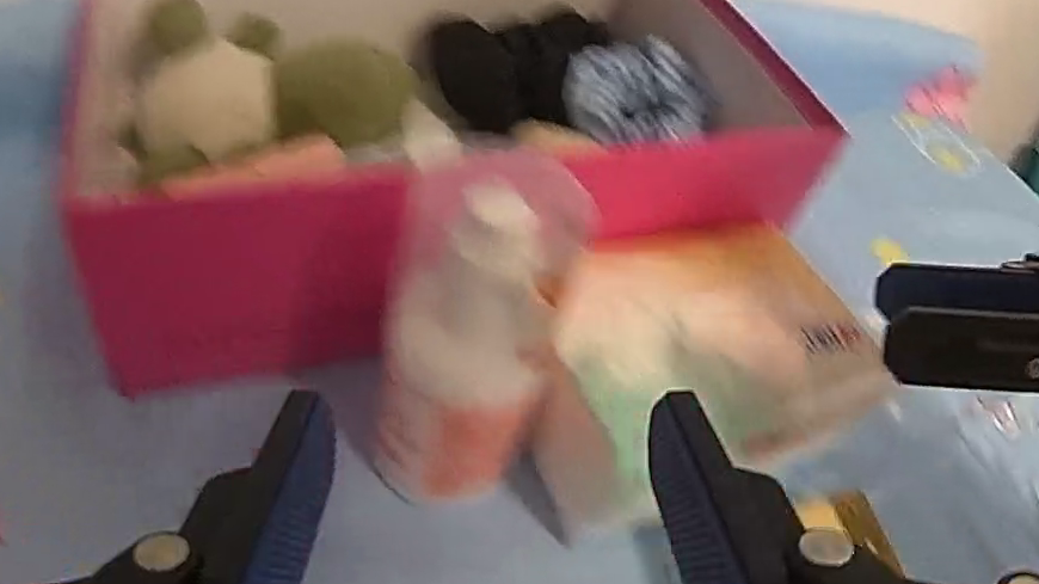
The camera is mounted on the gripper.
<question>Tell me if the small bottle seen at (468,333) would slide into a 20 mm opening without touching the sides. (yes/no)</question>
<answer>No</answer>
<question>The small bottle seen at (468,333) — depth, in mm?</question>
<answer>178 mm, roughly.</answer>
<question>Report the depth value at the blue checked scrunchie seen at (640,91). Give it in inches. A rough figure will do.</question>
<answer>13 in.</answer>
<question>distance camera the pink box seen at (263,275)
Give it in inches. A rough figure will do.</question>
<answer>8 in.</answer>
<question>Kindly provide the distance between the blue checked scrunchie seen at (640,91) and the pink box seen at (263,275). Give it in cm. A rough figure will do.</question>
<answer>Best guess: 20 cm.</answer>
